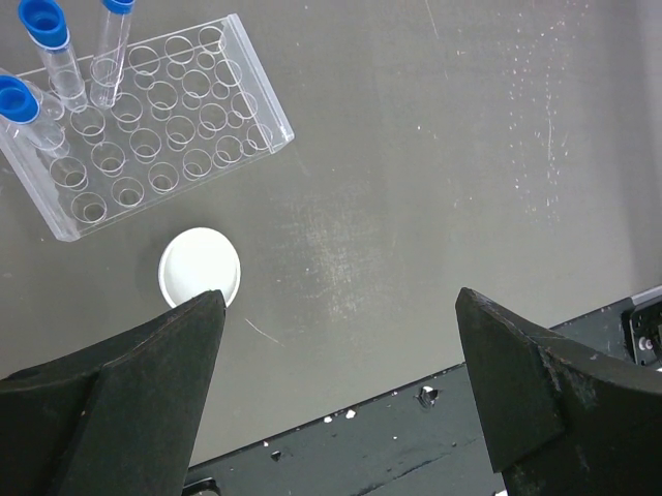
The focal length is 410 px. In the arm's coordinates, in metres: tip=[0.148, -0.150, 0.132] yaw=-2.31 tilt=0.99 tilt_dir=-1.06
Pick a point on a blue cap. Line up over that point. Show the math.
Blue cap: at (39, 21)
Spot straight below the gripper: (259, 287)
Gap right in the picture ≈ -0.102 m
Gap up in the picture ≈ 0.102 m
Picture right, in the arm's axes = (cos(yaw), sin(yaw)) = (cos(-2.31), sin(-2.31)) = (-0.674, -0.739)
Picture up, in the arm's axes = (-sin(yaw), cos(yaw)) = (0.739, -0.674)
Move = gap right · picture right + gap up · picture up = -0.102 · (-0.674, -0.739) + 0.102 · (0.739, -0.674) = (0.144, 0.007) m
Target = tip + move = (0.148, -0.150) + (0.144, 0.007) = (0.292, -0.143) m
Distance to move = √(0.144² + 0.007²) = 0.144 m
Lined up already (within 0.02 m)? 0.144 ≥ 0.02, so no
